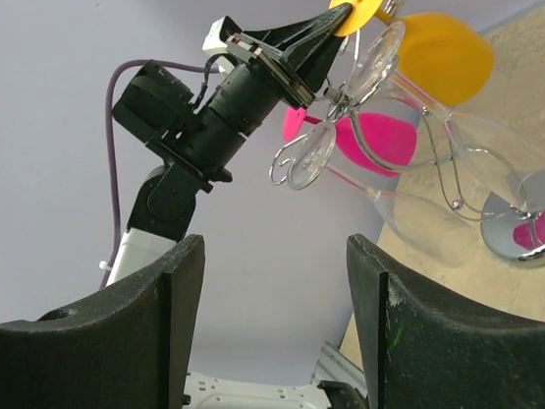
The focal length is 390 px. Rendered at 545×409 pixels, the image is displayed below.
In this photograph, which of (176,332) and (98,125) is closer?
(176,332)

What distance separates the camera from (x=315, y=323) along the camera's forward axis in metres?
0.841

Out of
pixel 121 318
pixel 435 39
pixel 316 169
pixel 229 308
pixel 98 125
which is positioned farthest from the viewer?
pixel 229 308

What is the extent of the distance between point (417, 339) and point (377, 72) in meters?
0.270

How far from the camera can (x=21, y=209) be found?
0.692m

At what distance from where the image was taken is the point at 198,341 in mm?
776

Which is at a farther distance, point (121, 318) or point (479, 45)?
point (479, 45)

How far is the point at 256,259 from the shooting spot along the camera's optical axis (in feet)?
2.632

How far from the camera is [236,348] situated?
2.612 feet

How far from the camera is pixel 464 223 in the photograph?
60.4 cm

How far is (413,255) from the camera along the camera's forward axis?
2.307 feet

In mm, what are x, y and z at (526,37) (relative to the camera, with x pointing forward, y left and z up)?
(650, -440, 288)

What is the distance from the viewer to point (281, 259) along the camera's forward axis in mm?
816

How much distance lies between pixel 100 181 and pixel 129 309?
2.329ft

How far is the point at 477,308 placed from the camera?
79 millimetres

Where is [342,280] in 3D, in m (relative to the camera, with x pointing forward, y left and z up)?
(0.857, -0.155, -0.169)

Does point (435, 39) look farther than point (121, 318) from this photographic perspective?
Yes

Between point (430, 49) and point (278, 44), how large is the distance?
14.8 centimetres

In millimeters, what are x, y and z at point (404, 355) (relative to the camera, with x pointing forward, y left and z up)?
(83, -28, -33)

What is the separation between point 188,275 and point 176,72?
710 millimetres

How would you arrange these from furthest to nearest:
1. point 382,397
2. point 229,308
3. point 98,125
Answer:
point 229,308 → point 98,125 → point 382,397

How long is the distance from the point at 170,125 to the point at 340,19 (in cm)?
18.6

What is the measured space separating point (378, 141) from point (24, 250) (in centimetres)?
63.9
